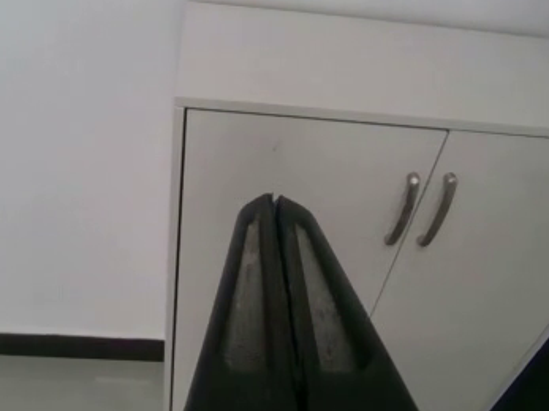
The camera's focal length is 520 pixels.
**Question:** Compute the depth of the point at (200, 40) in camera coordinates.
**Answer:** 49.5 cm from the camera.

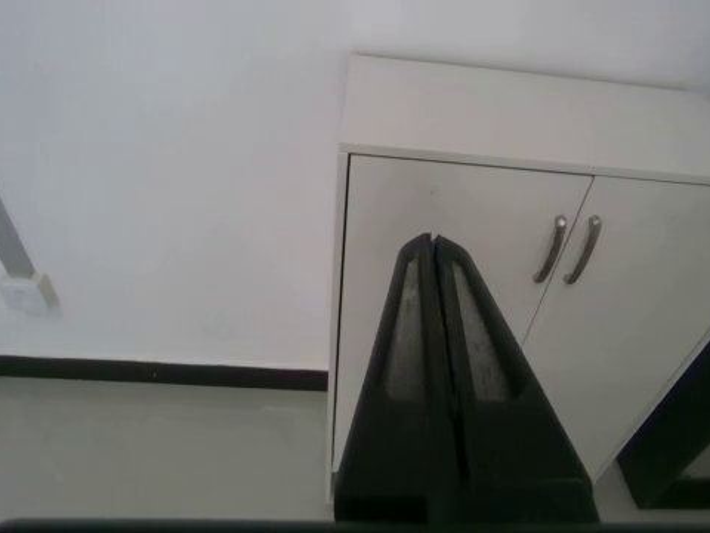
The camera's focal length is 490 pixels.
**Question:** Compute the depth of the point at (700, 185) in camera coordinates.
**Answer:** 42.2 cm from the camera.

